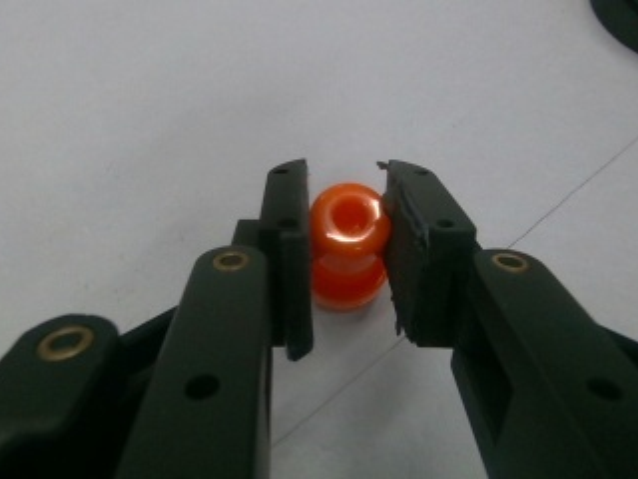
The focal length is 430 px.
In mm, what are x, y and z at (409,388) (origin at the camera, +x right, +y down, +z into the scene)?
(24, 39, 113)

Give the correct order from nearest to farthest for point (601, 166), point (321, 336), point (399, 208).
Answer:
1. point (399, 208)
2. point (321, 336)
3. point (601, 166)

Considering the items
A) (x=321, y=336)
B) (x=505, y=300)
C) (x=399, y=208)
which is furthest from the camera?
(x=321, y=336)

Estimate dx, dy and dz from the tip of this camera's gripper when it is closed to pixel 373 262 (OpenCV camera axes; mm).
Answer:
(9, 10, 0)

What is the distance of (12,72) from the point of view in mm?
151

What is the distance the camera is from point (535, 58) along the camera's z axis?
0.508 feet

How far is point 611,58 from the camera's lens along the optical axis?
0.155m

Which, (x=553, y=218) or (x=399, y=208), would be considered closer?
(x=399, y=208)

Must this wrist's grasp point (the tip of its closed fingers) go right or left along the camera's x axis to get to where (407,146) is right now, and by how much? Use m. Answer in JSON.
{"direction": "right", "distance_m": 0.025}

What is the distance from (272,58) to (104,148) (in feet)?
0.213

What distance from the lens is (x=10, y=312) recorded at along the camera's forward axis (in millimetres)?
119

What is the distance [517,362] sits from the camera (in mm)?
60

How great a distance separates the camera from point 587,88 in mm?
150

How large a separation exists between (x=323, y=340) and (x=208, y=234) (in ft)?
0.151

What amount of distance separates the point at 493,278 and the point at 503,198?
0.070 m

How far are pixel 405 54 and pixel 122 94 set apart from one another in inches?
3.94

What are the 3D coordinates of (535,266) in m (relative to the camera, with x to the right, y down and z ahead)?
(0.038, 0.005, 0.076)

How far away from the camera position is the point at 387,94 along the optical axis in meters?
0.148

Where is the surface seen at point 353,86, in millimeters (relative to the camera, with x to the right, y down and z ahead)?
(12, -53, 149)

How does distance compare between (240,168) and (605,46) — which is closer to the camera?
(240,168)

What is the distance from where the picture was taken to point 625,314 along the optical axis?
121mm

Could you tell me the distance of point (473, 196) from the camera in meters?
0.134

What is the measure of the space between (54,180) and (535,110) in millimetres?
159

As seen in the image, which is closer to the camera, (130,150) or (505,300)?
(505,300)

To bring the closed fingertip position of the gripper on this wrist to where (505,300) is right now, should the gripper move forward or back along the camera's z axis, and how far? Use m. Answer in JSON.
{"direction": "back", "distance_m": 0.040}

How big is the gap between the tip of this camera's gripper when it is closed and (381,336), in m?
0.035

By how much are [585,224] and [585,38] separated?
7.7 cm
